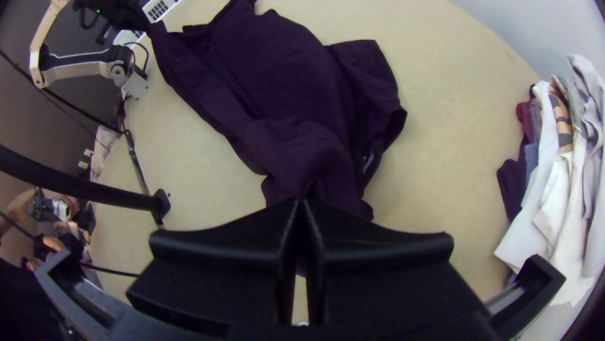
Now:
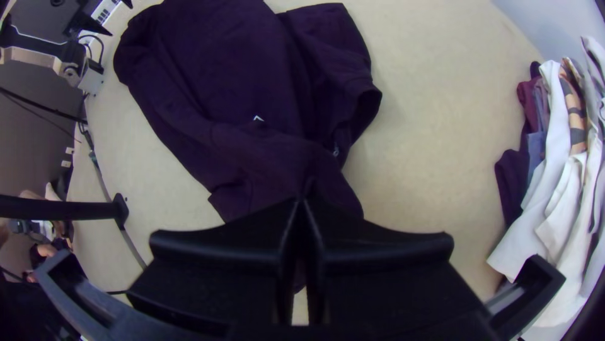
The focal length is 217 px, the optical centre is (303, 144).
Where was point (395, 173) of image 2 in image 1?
[416, 176]
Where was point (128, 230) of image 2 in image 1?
[167, 225]
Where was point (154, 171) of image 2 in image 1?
[204, 170]
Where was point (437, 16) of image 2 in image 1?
[449, 49]
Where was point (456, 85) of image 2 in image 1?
[464, 107]
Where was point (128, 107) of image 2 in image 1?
[178, 113]
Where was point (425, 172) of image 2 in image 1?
[440, 176]
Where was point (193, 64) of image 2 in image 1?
[249, 81]
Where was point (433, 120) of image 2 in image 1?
[446, 135]
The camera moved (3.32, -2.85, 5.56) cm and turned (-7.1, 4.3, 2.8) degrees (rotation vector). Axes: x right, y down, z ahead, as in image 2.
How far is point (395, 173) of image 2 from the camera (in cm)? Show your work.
In image 1: (416, 176)
Lens distortion: too large to triangulate
Depth by eye ~ 21.1 cm
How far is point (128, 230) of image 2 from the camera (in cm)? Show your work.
In image 1: (167, 225)
Lens distortion: too large to triangulate
Depth by eye ~ 25.1 cm
